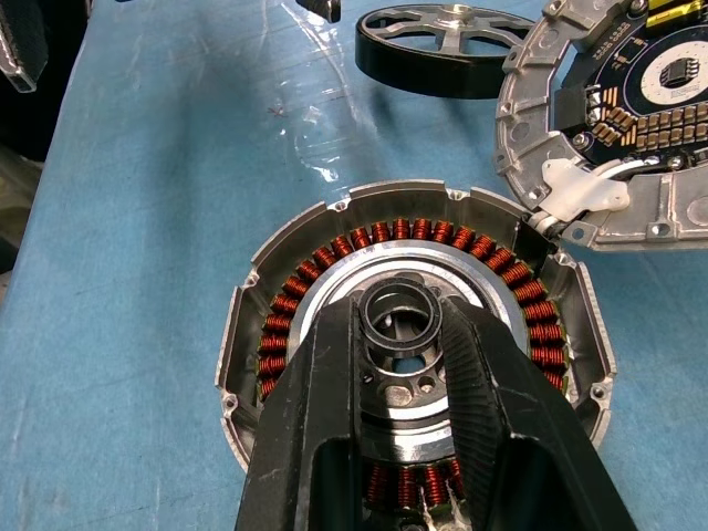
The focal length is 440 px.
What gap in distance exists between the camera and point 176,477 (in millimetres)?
127

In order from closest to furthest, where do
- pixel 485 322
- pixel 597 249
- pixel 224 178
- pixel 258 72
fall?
pixel 485 322 → pixel 597 249 → pixel 224 178 → pixel 258 72

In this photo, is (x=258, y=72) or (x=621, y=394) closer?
(x=621, y=394)

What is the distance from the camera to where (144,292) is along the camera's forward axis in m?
0.169

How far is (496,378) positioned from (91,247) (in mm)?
182

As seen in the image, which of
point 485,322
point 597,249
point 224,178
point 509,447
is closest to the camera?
point 509,447

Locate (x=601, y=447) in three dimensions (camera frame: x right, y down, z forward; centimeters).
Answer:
(6.7, 4.7, 11.4)

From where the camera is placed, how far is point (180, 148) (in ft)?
0.703

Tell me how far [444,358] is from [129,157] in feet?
0.634

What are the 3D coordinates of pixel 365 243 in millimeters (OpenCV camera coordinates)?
(6, -8, 133)

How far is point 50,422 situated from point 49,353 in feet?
0.091

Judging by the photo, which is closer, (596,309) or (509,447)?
(509,447)

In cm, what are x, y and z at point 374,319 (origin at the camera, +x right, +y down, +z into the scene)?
(0.7, 1.2, 10.9)

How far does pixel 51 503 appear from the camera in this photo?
13.1cm

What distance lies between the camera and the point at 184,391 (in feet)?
0.466

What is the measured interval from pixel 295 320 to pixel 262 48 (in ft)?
0.644

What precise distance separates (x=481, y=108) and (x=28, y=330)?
207 mm

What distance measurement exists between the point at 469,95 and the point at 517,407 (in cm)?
13.8

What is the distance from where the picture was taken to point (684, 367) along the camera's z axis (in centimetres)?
12.1

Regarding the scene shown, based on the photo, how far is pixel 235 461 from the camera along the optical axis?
0.127m

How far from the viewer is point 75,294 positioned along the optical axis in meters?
0.176

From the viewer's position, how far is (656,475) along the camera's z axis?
10.9 centimetres

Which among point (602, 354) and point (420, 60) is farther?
point (420, 60)
